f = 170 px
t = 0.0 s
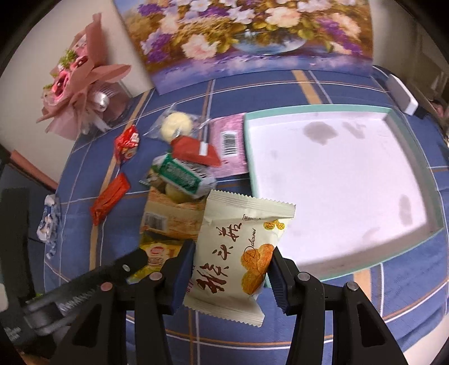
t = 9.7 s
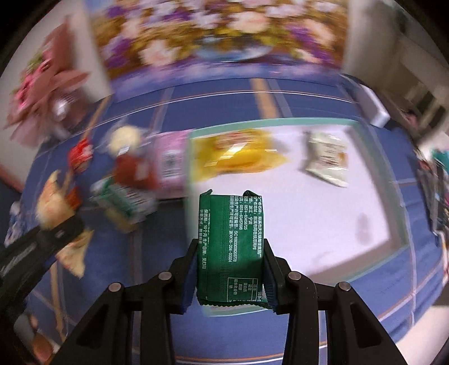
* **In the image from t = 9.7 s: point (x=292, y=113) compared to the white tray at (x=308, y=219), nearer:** The white tray at (x=308, y=219)
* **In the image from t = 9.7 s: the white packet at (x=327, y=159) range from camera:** 7.9 inches
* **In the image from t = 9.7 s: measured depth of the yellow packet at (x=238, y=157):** 7.5 inches
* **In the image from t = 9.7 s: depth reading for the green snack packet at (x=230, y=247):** 3.8 inches
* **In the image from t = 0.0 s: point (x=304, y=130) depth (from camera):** 9.0 inches
